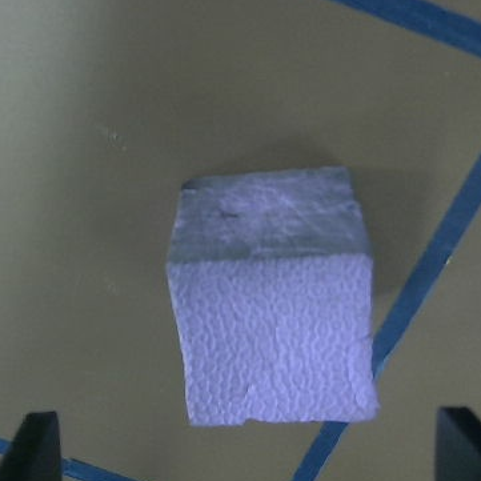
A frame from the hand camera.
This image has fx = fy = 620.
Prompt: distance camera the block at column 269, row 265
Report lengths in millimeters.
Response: 167 mm

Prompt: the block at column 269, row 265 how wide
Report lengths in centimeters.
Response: 5.4 cm

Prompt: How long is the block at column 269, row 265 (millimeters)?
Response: 82 mm

